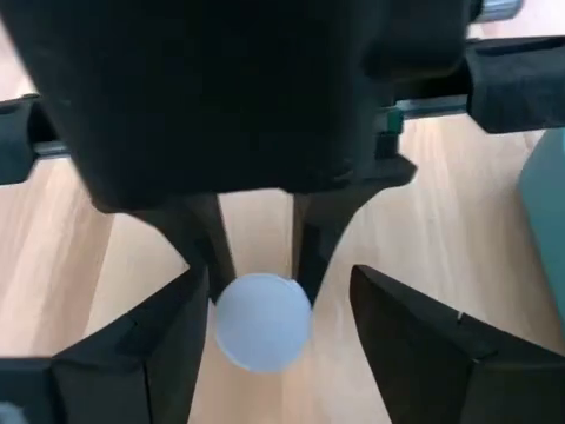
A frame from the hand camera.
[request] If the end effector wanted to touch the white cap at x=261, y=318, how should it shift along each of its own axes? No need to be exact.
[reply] Move 1 cm left, 1 cm down and 1 cm back.
